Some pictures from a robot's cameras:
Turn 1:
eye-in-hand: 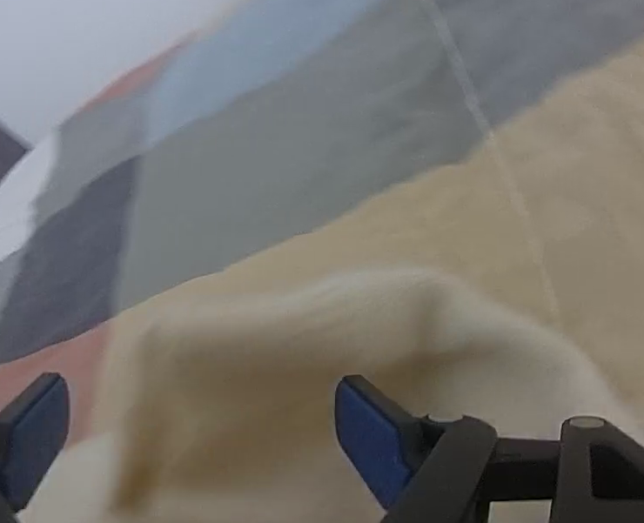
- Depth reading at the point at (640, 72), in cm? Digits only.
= 24.9
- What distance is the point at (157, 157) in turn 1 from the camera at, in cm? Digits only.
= 52.0
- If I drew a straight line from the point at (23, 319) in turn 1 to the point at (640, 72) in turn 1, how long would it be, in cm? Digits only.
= 49.1
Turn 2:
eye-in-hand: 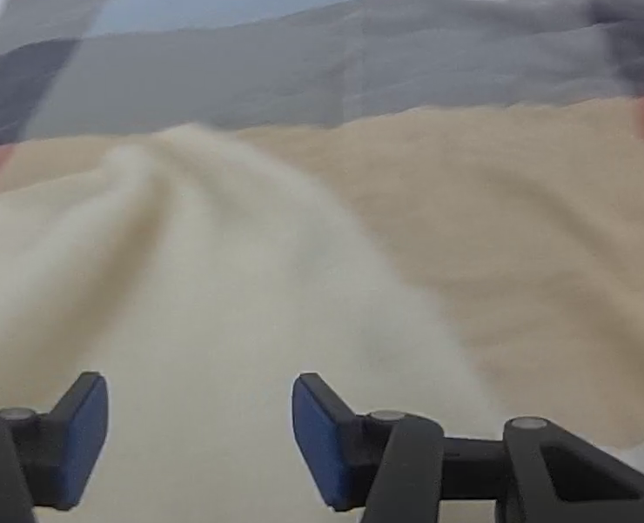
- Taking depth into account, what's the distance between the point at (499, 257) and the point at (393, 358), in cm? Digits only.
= 8.3
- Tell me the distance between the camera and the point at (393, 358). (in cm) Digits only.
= 27.0
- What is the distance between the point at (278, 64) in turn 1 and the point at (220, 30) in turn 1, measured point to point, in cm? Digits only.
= 15.8
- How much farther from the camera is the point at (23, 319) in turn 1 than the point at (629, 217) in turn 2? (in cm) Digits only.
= 19.8
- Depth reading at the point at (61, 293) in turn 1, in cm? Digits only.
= 49.4
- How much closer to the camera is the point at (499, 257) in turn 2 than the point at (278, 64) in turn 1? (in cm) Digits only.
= 15.9
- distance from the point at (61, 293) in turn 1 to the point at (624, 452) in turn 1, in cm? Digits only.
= 48.0
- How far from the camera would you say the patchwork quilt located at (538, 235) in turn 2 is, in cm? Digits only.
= 31.9
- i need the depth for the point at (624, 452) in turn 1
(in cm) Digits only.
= 8.7
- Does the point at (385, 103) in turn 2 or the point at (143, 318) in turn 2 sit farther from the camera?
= point at (385, 103) in turn 2
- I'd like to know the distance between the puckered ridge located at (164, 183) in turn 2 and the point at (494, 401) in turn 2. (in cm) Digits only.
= 18.8
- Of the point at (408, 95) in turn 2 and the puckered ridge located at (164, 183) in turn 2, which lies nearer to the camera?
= puckered ridge located at (164, 183) in turn 2
